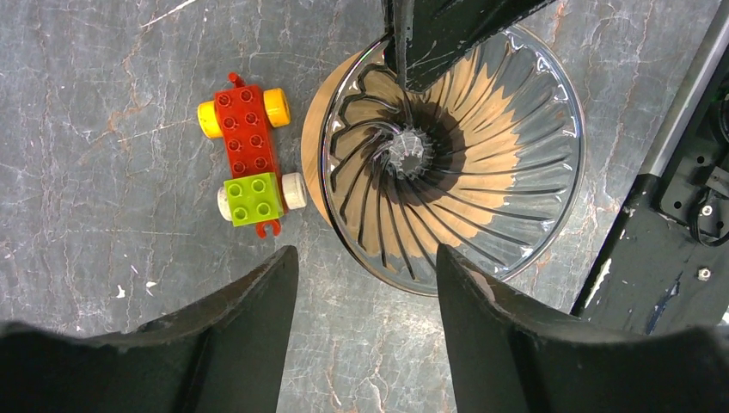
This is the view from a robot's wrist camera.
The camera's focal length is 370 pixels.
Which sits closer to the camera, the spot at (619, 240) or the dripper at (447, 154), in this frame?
The dripper at (447, 154), by the look of it.
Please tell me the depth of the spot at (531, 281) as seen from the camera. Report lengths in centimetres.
I'd say 31.0 cm.
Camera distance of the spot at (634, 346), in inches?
Estimated at 1.6 in.
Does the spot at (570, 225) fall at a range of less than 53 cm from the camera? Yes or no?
yes
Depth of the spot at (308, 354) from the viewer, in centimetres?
Approximately 31.0 cm.
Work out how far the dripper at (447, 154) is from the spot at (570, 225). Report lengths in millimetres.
The distance is about 179 mm.
